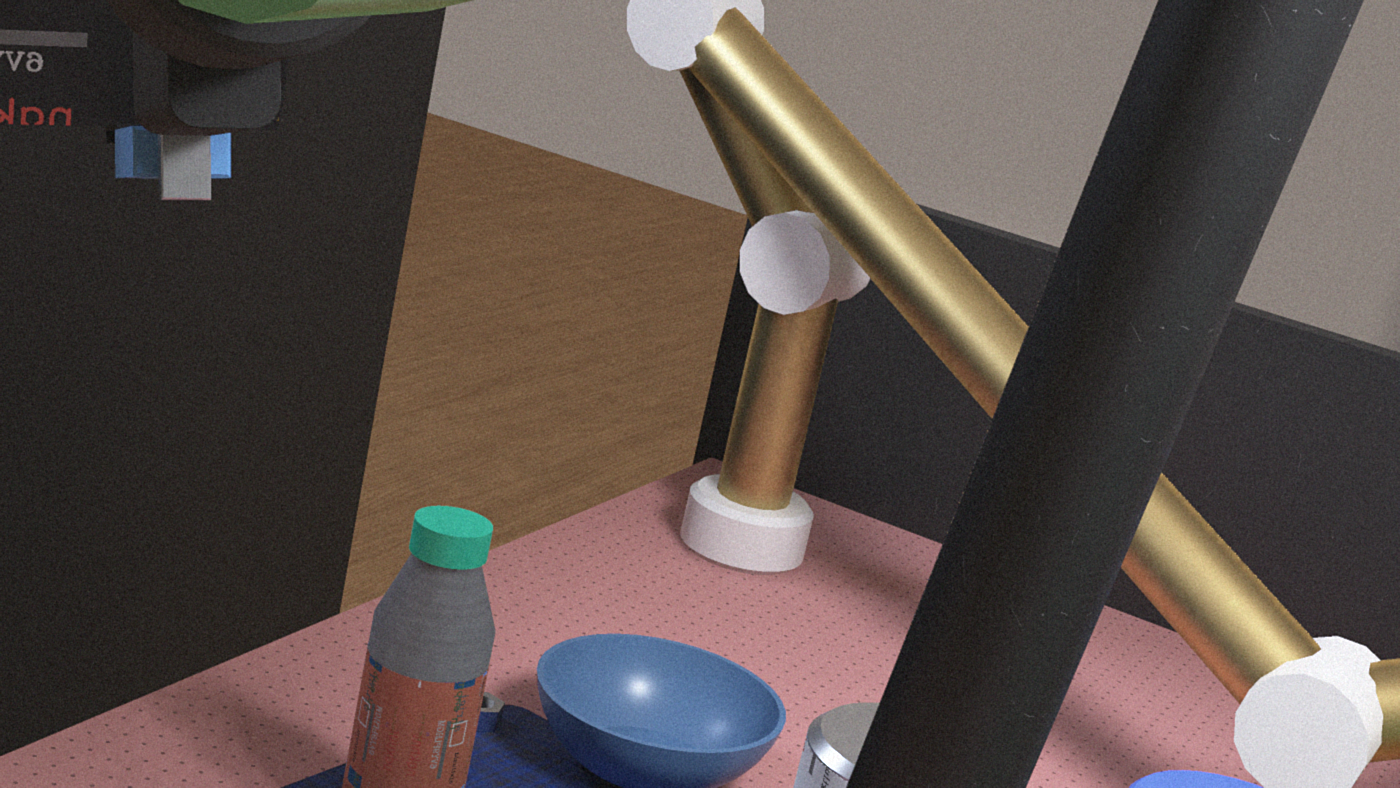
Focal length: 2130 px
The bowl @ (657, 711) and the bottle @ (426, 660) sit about 0.21 metres from each other.
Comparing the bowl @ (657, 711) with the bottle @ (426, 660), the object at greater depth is the bowl.
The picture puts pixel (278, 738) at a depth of 0.90 metres.
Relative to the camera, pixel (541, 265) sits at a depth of 4.72 metres.
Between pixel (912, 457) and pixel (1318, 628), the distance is 0.26 metres.
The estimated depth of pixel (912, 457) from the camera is 1.31 metres.
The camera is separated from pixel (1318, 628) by 1.22 metres.
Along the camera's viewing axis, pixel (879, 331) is 1.31 metres out.
